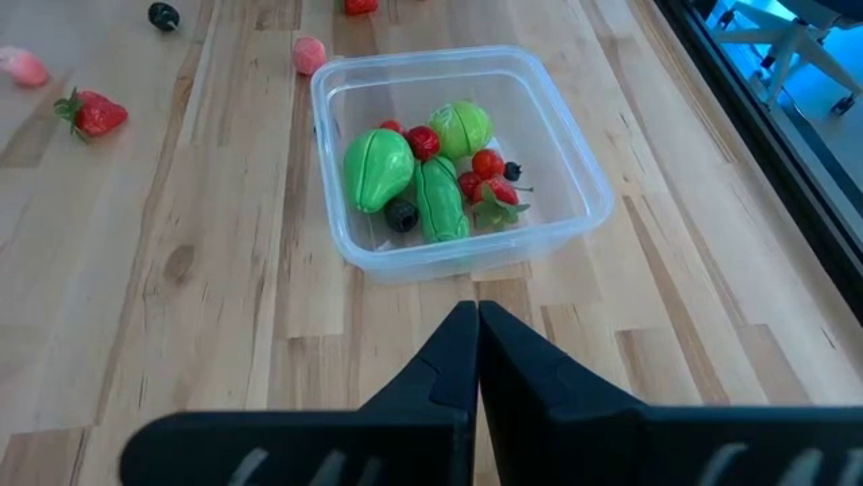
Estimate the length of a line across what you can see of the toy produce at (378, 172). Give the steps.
Actual size ≈ 4.9 cm
Opposite edges: (352, 141), (397, 194)
Size in pixels = sqrt((397 - 352)^2 + (194 - 141)^2) = 70 px
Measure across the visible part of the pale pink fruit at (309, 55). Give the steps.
Actual size ≈ 3.3 cm
Opposite edges: (309, 37), (309, 74)
Size in pixels = 74 - 37 = 37 px
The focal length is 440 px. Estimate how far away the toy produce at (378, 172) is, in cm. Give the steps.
Depth = focal length * actual size / size in pixels = 440 * 4.9 / 70 = 30.8 cm
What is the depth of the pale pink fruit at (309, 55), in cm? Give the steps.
Depth = focal length * actual size / size in pixels = 440 * 3.3 / 37 = 39.2 cm
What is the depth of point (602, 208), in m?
0.266
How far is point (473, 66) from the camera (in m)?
0.340
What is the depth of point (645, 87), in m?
0.438
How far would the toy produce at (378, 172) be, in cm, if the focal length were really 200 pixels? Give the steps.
Depth = focal length * actual size / size in pixels = 200 * 4.9 / 70 = 14.0 cm
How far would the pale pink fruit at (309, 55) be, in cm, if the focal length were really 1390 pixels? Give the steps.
Depth = focal length * actual size / size in pixels = 1390 * 3.3 / 37 = 124.0 cm
